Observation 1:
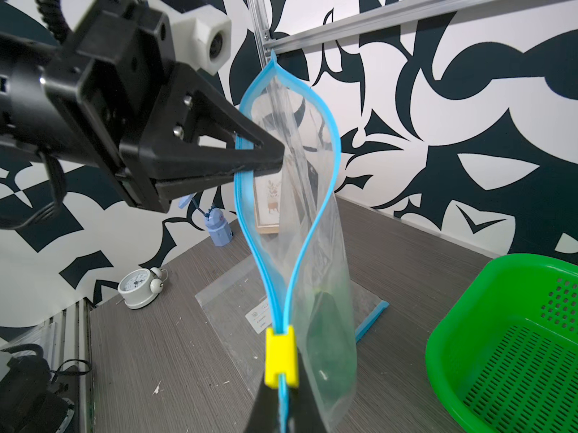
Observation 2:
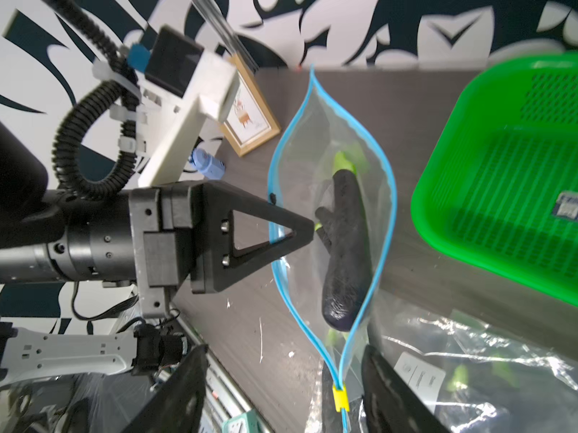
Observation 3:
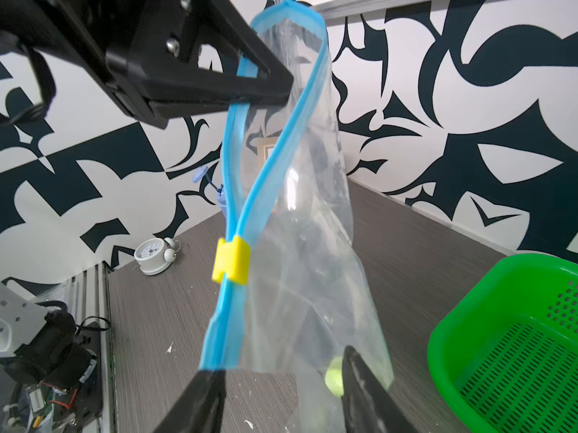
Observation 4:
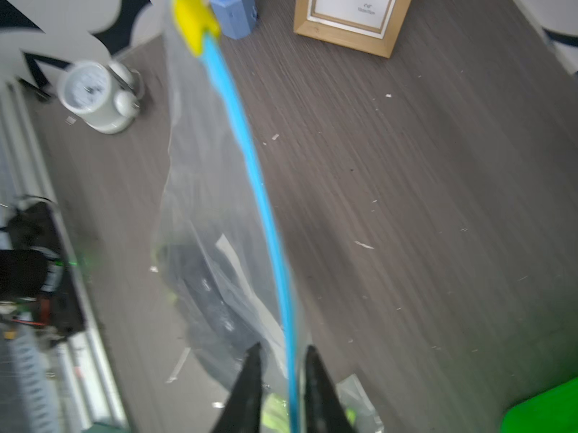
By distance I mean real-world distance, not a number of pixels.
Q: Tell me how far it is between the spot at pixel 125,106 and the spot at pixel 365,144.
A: 345 mm.
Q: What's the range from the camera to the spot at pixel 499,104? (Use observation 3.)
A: 400 mm.
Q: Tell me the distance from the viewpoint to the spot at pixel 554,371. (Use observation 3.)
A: 312 mm.
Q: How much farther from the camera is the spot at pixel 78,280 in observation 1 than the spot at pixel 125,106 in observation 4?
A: 288 mm.
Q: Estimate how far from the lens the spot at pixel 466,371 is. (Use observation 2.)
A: 272 mm.
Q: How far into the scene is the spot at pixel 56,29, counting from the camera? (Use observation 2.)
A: 509 mm.
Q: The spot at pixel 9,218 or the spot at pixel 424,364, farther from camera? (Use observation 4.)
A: The spot at pixel 9,218.
